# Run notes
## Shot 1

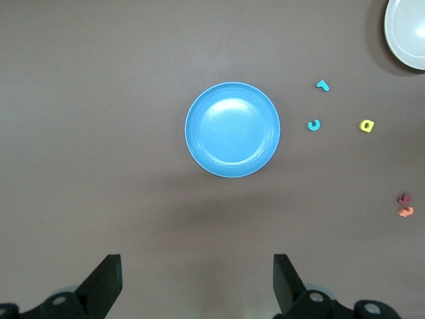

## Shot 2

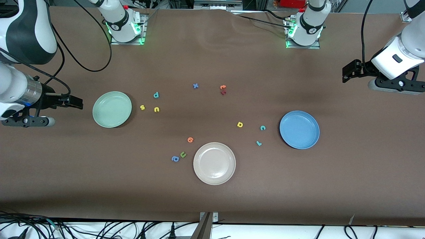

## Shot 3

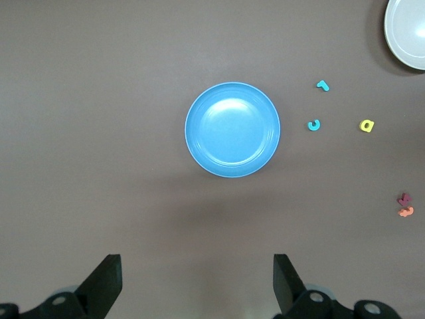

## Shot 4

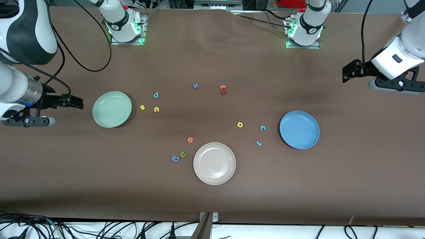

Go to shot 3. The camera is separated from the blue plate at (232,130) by 21.6 inches.
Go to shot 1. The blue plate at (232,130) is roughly 7.8 inches across.
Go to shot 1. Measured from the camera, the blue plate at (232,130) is 21.6 inches away.
